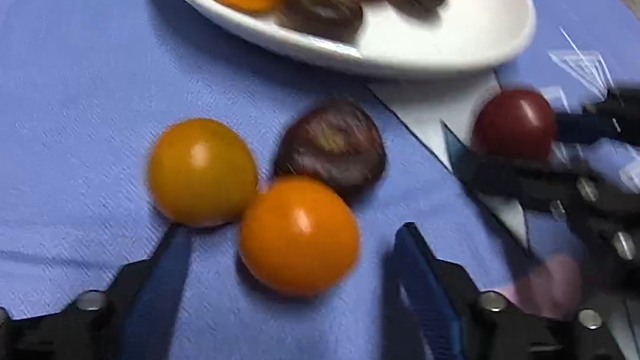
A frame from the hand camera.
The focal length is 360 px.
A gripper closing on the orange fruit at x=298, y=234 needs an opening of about 36 mm.
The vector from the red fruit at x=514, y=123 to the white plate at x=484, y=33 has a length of 102 mm.
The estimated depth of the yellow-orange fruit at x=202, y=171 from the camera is 102 mm.
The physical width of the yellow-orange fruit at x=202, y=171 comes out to 35 mm.
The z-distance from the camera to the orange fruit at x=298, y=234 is 97 mm.
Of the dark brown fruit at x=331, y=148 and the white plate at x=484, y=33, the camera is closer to the dark brown fruit.
